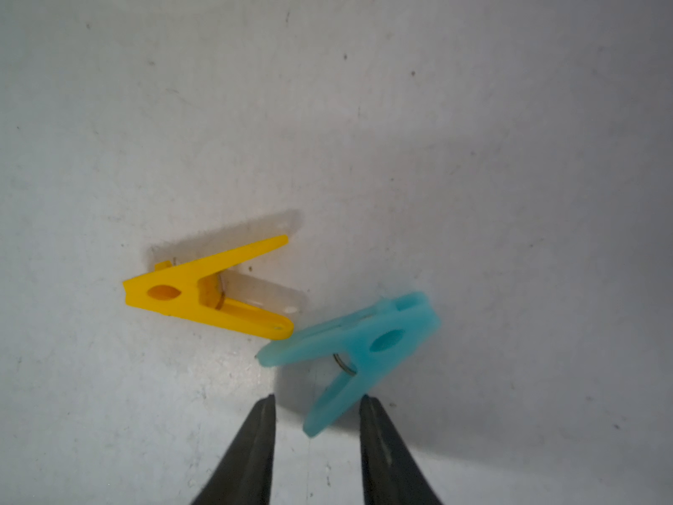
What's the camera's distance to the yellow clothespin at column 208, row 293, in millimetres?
approx. 89 mm
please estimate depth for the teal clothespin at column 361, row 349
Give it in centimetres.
approx. 9.0 cm
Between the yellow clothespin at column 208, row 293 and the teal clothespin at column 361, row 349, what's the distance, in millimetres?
approx. 52 mm
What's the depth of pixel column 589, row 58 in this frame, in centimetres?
approx. 8.0 cm
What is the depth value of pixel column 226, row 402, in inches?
approx. 4.1 in
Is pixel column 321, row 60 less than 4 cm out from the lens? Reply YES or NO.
NO
